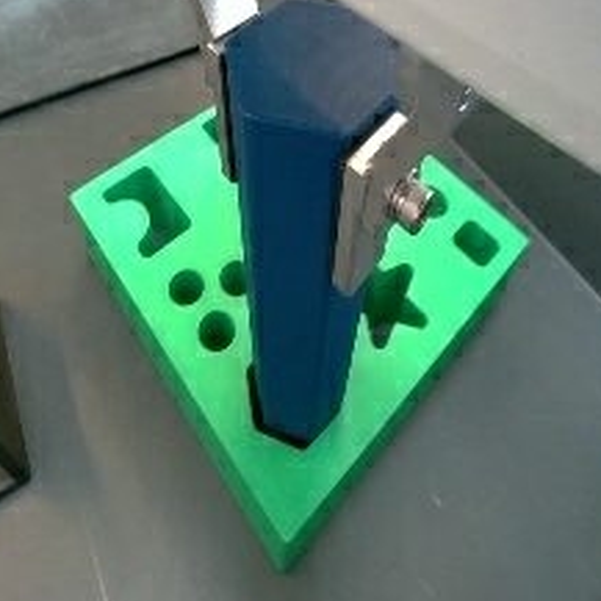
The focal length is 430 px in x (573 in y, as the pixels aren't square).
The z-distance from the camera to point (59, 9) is 0.411 m.
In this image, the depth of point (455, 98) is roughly 0.095 m.
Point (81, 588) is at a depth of 0.230 m.
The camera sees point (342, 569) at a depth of 0.247 m.
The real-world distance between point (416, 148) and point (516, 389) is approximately 0.247 m.
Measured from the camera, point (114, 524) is 0.246 m away.
